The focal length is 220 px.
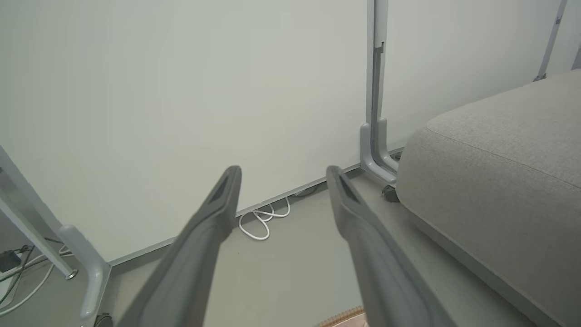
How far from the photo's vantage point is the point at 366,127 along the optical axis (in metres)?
0.822

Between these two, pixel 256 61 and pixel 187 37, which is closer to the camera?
pixel 187 37

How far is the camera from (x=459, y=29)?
2.625ft

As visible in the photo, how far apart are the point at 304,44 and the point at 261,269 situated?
65.2 cm

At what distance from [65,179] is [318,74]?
2.365 ft

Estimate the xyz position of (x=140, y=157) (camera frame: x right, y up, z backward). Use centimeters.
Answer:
(-39.1, -0.1, -56.8)

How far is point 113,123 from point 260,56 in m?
0.394

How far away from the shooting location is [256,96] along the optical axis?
622mm

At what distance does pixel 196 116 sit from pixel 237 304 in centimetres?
49.9

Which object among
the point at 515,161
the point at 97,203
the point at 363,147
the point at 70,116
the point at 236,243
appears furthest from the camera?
the point at 363,147

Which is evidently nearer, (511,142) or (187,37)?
(511,142)

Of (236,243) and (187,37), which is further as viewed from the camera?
(236,243)

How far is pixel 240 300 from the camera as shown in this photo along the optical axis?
1.870 ft

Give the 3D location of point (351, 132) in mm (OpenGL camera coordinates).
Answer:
(219, 91, -810)

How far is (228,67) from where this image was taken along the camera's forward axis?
56.4 cm

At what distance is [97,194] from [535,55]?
6.293 ft

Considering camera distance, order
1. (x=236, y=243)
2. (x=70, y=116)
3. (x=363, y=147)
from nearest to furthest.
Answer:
(x=70, y=116) → (x=236, y=243) → (x=363, y=147)

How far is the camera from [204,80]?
1.817 ft

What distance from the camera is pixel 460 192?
0.441m

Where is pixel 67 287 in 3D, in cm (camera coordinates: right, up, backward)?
(-73.3, -42.8, -67.8)

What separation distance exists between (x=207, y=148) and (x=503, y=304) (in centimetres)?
80.8

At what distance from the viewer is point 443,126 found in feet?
1.641

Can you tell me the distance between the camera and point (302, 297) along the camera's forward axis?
1.819 ft
